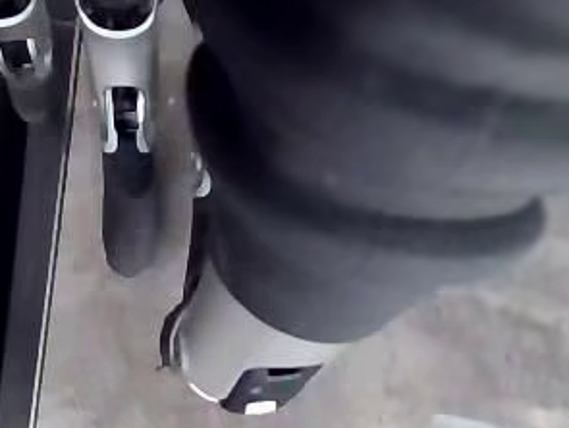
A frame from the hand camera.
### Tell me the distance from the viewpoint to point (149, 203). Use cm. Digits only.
15.0

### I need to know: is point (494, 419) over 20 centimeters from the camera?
no

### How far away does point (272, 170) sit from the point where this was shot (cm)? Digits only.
6.9

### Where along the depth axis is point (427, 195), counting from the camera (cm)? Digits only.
6.8

